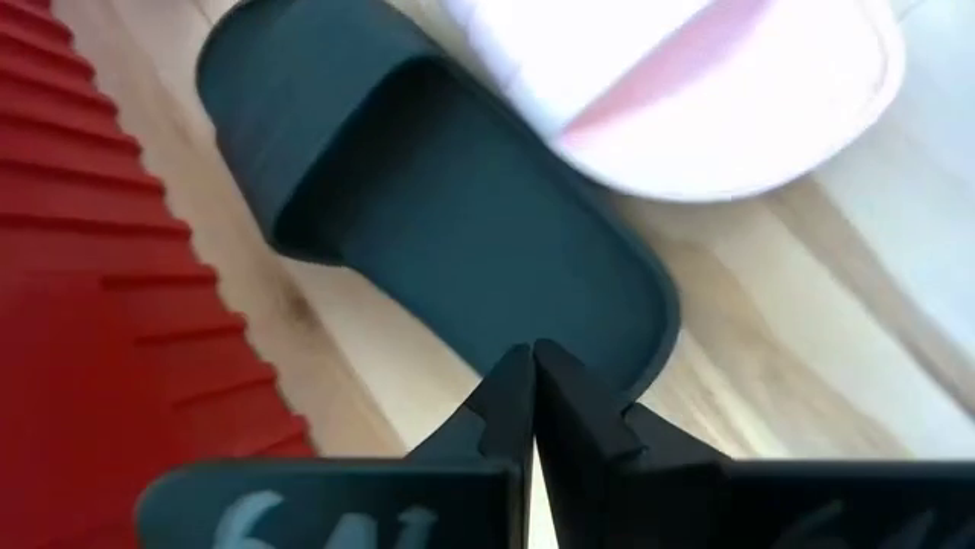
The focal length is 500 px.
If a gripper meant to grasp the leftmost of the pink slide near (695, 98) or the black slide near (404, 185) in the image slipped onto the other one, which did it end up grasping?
the pink slide

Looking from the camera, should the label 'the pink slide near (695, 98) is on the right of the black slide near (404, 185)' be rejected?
no

